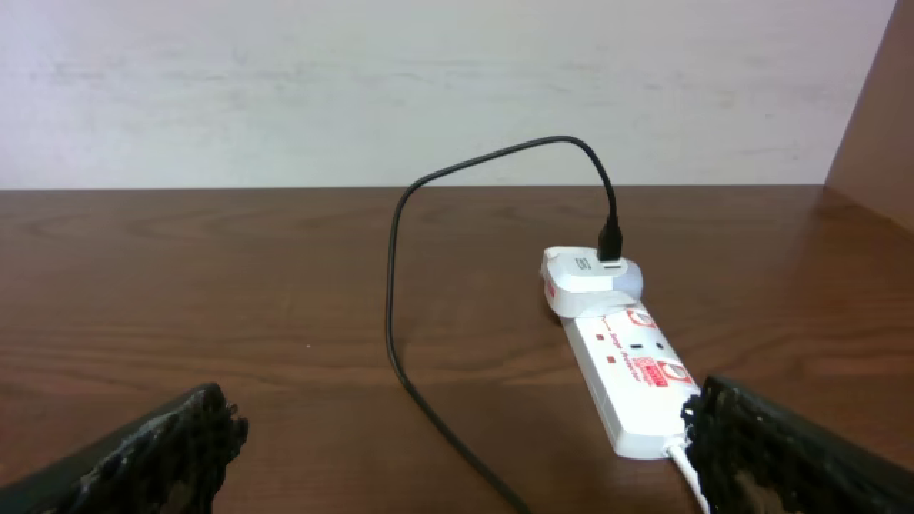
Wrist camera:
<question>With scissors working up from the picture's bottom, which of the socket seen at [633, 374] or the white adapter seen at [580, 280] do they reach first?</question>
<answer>the socket</answer>
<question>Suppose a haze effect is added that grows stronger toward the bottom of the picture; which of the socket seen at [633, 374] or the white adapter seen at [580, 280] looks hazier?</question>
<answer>the socket</answer>
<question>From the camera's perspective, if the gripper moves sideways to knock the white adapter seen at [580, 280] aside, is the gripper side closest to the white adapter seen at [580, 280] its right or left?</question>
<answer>right</answer>
